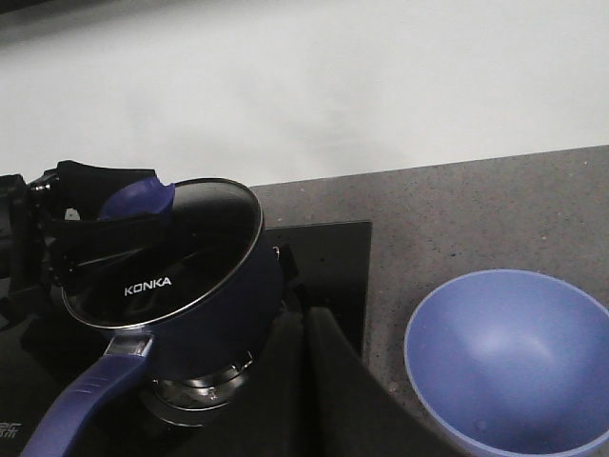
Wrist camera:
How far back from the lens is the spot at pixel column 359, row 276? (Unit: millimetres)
503 mm

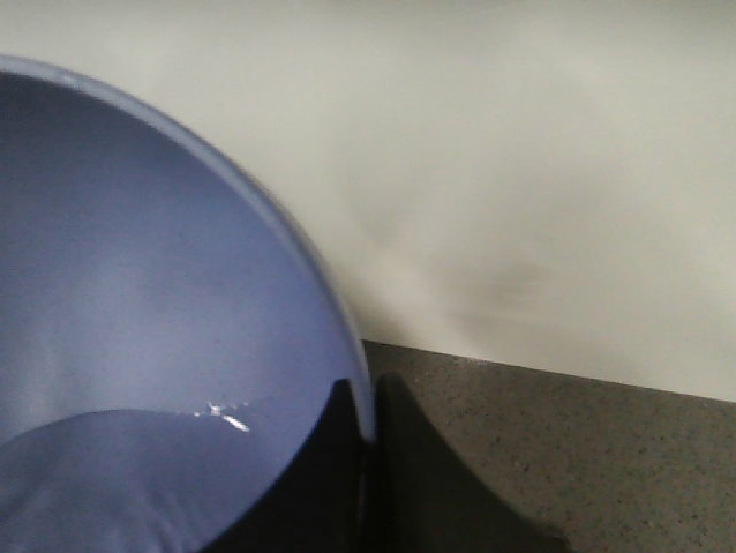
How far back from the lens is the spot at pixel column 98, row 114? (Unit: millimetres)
123 mm

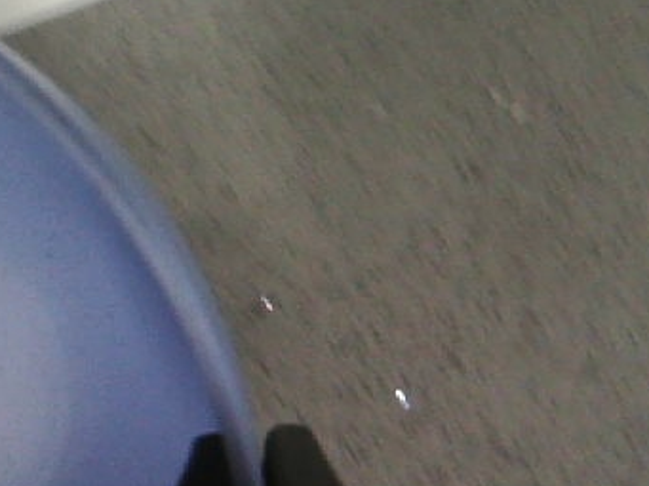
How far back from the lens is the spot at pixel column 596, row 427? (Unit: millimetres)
316 mm

